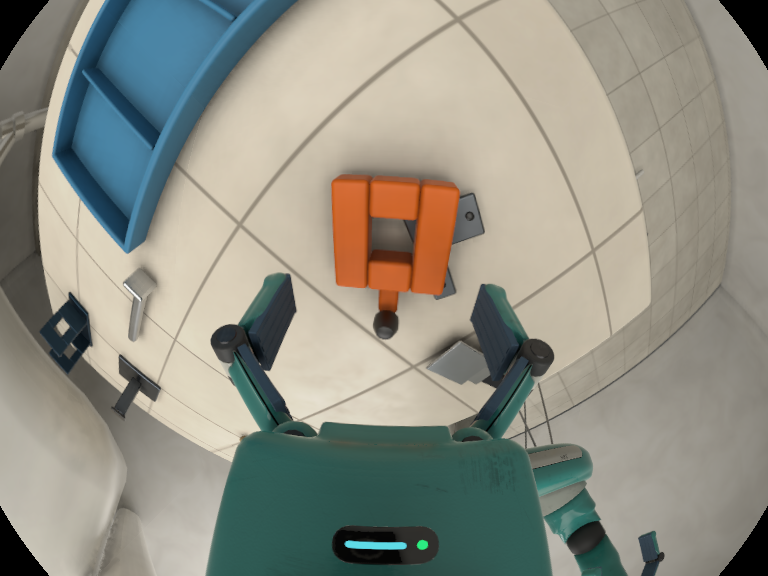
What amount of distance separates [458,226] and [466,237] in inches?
0.40

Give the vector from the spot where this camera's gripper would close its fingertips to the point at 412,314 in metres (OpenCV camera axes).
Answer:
(0.023, 0.017, 0.078)

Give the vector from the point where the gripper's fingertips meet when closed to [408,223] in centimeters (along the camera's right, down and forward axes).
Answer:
(1.5, -4.6, 3.1)

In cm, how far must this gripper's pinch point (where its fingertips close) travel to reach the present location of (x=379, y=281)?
3.6

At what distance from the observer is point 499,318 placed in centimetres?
10.8

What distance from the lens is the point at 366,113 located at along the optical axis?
13.1 cm

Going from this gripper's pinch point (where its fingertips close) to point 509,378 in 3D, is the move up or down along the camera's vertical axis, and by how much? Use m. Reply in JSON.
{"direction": "down", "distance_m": 0.027}

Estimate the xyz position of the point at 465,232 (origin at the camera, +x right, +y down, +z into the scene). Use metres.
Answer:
(0.054, -0.037, 0.169)

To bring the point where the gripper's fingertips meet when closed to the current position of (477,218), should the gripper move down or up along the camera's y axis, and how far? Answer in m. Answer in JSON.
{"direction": "up", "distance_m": 0.050}

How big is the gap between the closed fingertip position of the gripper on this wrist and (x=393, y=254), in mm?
45

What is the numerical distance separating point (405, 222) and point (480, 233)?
5.2 cm

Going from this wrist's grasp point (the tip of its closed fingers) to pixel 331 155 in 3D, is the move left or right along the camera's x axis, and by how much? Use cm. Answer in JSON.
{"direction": "left", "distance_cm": 3.2}

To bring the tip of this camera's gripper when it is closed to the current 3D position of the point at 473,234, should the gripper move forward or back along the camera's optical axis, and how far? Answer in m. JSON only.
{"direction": "forward", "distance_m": 0.033}

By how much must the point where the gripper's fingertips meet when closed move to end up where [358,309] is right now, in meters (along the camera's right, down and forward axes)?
(-0.021, 0.013, 0.076)

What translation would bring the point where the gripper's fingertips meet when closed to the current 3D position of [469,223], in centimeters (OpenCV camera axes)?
(5.6, -4.7, 2.9)

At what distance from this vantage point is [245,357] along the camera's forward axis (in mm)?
82

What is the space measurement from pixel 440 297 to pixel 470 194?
3.18 inches

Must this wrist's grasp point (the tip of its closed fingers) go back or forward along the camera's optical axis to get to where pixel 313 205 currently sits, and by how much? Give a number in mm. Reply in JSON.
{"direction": "forward", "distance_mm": 28}

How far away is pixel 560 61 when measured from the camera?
99 mm

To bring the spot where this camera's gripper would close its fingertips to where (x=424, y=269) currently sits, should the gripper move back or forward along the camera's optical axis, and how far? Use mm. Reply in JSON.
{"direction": "forward", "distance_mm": 26}
